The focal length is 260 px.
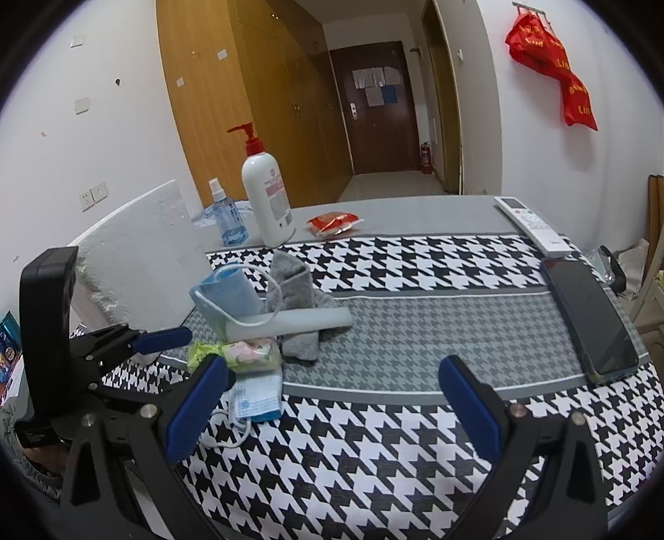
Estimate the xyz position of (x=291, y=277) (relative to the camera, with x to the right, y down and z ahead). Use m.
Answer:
(-0.034, -0.004, 0.210)

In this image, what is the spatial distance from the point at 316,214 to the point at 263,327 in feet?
1.088

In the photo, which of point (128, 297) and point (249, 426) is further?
point (128, 297)

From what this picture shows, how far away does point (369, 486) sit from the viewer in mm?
116

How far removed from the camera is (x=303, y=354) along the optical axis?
0.651 ft

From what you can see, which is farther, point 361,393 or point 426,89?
point 426,89

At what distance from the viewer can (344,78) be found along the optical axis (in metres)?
2.758

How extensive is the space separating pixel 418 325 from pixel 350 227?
0.225m

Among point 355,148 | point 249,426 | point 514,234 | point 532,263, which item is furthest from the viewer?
point 355,148

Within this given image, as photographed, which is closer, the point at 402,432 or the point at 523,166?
the point at 402,432

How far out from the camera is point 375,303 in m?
0.248

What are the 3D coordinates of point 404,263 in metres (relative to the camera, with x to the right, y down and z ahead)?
(0.085, -0.023, 0.293)

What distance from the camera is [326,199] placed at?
2.416 meters

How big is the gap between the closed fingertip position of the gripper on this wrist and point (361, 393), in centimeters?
6.6

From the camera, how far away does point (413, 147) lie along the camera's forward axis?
10.527ft

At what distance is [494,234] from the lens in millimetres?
304

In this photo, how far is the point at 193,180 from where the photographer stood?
4.856 ft

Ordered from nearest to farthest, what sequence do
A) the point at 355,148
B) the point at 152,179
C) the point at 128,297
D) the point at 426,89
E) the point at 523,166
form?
the point at 128,297, the point at 523,166, the point at 152,179, the point at 426,89, the point at 355,148

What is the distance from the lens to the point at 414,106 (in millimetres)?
2812

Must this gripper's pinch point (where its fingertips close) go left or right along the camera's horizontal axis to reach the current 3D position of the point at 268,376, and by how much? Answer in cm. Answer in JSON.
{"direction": "left", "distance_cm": 5.2}

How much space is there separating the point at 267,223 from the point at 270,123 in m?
1.380

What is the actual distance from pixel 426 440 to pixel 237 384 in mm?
150

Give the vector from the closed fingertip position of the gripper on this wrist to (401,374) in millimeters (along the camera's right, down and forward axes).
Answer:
(51, 32, 50)

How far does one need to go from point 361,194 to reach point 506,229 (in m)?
2.718

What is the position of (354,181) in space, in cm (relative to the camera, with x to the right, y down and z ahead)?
(31.4, -143.2, 339.1)

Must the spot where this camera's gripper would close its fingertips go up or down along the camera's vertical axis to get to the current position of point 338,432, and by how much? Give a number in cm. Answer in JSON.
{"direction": "down", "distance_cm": 6.5}
